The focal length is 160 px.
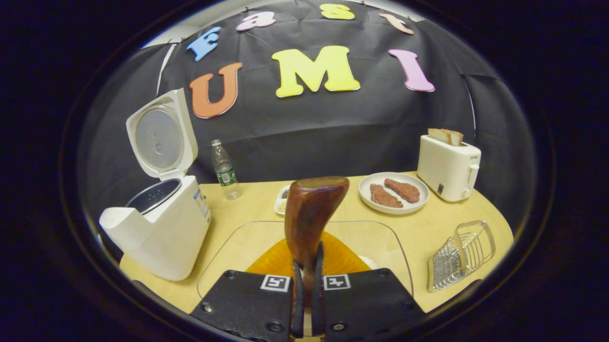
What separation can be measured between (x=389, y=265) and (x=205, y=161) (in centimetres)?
79.6

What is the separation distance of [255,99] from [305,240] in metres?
0.644

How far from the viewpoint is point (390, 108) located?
1.677 ft

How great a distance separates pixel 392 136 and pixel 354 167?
232 mm

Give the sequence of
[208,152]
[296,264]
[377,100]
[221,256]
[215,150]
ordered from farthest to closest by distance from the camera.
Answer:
1. [208,152]
2. [377,100]
3. [215,150]
4. [221,256]
5. [296,264]

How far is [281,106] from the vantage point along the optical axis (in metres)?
0.557

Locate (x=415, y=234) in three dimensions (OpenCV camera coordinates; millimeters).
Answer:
(230, 143, 232)

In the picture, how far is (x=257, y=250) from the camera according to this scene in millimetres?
258

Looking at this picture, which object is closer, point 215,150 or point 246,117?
point 215,150

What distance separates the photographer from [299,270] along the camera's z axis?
82 millimetres

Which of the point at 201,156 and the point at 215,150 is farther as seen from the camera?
the point at 201,156

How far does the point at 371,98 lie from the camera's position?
1.678 ft

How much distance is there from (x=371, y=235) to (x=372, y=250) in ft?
0.134

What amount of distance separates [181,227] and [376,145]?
705 mm

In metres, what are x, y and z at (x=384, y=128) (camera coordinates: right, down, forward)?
(0.332, -0.220, 0.548)

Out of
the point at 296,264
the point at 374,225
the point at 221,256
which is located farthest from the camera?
the point at 374,225

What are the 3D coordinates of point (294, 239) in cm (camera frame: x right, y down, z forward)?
(-0.6, 4.6, 8.7)

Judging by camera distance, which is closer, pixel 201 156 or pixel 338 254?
pixel 338 254

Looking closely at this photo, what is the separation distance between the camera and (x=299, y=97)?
54.2 cm

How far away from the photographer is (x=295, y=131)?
1.939ft

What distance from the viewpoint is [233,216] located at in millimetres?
381

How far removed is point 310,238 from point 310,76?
0.659 m

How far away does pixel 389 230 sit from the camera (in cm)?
26.8
